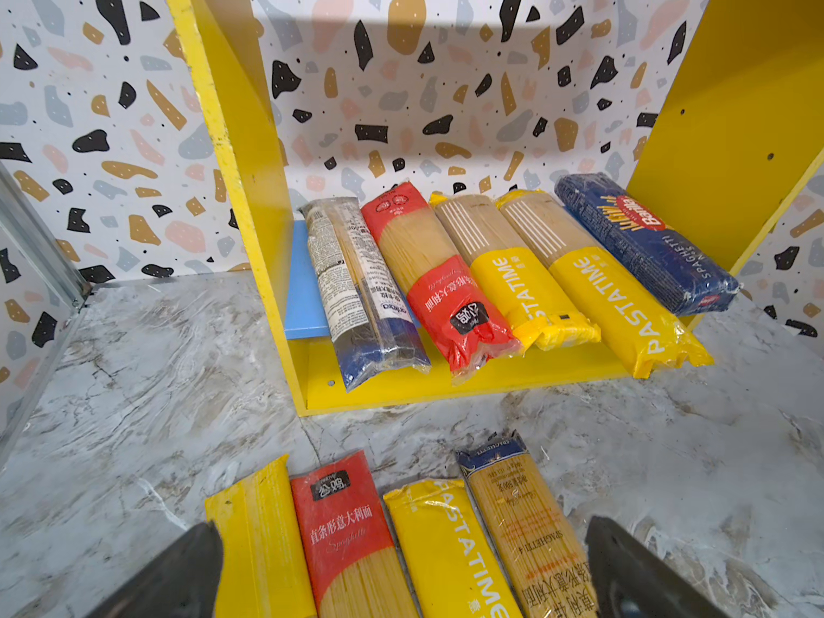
If the yellow pack near 517,288 were picked up and set down at the red pack near 344,535, it would have traveled across the image to the left.
The vertical direction in the picture that takes the yellow pack near 517,288 to the red pack near 344,535 is down.
